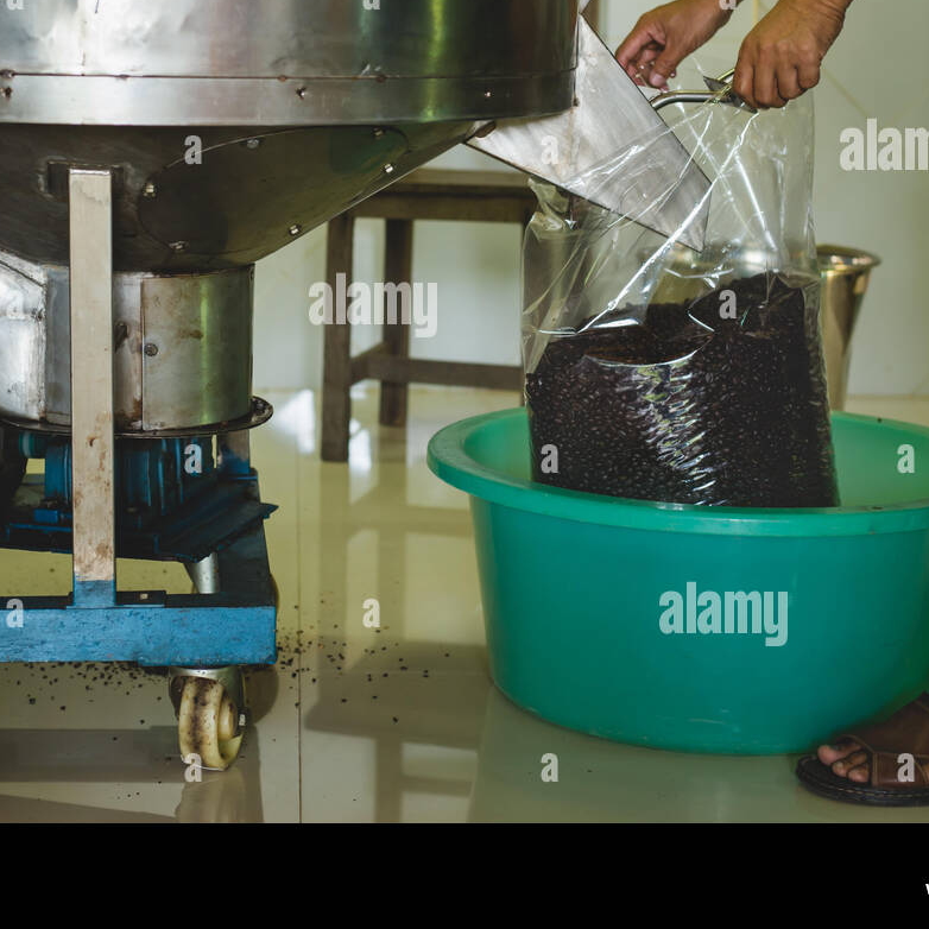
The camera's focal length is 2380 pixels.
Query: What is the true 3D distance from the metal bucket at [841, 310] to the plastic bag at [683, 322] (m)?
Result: 1.068
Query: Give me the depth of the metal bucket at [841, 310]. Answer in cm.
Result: 338.9
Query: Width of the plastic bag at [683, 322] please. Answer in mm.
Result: 297
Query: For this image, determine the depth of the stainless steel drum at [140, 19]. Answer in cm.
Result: 205.1
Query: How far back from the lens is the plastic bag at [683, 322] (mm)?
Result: 2383
